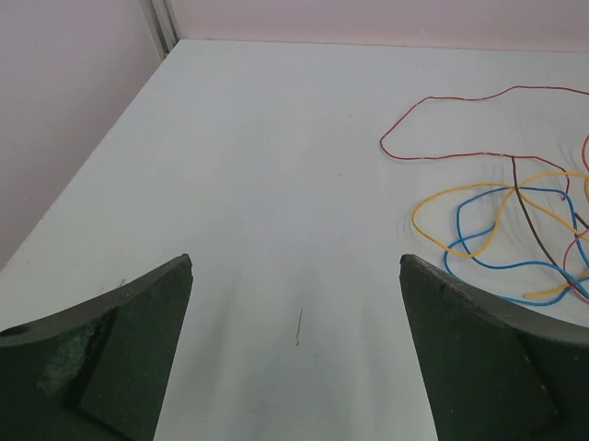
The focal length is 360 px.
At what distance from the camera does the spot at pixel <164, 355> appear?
0.121 m
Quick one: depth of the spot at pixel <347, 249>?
0.274 m
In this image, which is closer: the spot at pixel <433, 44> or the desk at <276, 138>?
the desk at <276, 138>
